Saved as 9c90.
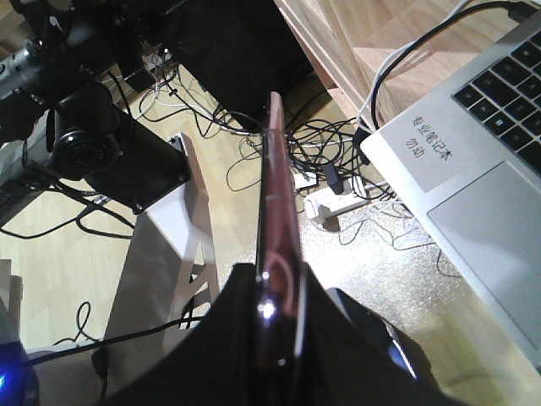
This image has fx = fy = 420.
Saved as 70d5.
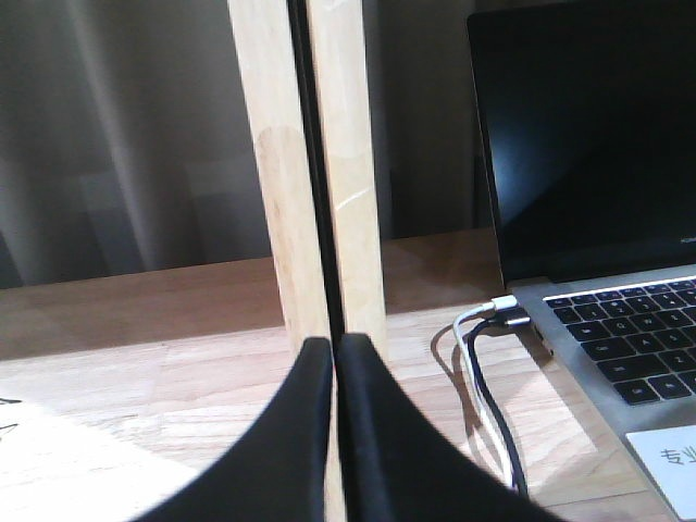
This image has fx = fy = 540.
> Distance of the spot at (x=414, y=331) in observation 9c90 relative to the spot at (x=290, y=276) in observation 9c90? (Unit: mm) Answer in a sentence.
The direct distance between the spot at (x=290, y=276) in observation 9c90 and the spot at (x=414, y=331) in observation 9c90 works out to 1076 millimetres.
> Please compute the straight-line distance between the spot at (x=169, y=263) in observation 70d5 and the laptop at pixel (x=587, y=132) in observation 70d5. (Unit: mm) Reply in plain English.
Straight-line distance, the spot at (x=169, y=263) in observation 70d5 to the laptop at pixel (x=587, y=132) in observation 70d5: 442 millimetres.
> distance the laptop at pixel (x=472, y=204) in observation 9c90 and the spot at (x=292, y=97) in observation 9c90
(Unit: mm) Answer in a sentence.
The spot at (x=292, y=97) in observation 9c90 lies at a distance from the laptop at pixel (x=472, y=204) in observation 9c90 of about 1290 millimetres.
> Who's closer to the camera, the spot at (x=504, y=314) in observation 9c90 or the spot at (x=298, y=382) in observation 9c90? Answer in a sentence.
Looking at the spot at (x=504, y=314) in observation 9c90 and the spot at (x=298, y=382) in observation 9c90, what sits nearer the lens is the spot at (x=298, y=382) in observation 9c90.
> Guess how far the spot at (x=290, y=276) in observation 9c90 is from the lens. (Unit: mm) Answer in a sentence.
The spot at (x=290, y=276) in observation 9c90 appears at a camera distance of 97 millimetres.
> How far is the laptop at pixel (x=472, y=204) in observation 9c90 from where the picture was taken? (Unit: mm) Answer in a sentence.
The distance from the camera to the laptop at pixel (x=472, y=204) in observation 9c90 is 342 millimetres.
